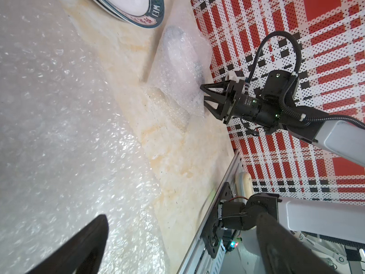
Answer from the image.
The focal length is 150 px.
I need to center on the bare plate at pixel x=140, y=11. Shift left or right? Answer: left
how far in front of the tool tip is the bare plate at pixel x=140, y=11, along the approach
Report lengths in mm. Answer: 299
